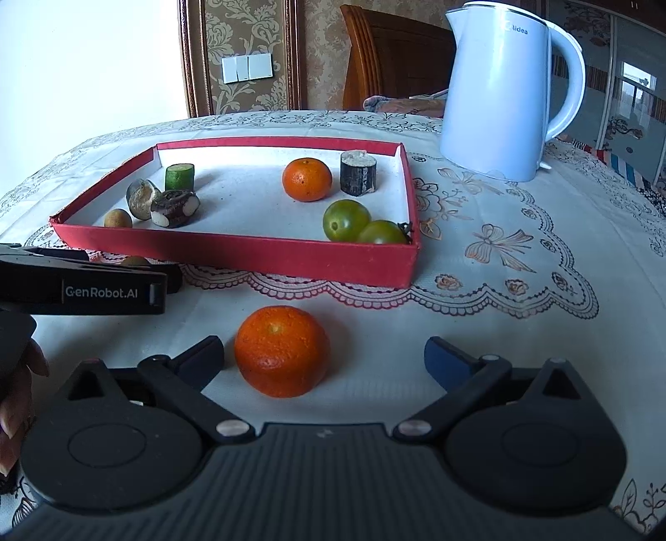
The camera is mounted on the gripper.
Let me know the depth of the white electric kettle.
28.8cm
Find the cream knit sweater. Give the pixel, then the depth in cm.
not in view
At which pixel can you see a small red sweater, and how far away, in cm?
can't see any small red sweater
Point to a red-walled tray, then give the depth in cm.
(249, 254), 18.8cm
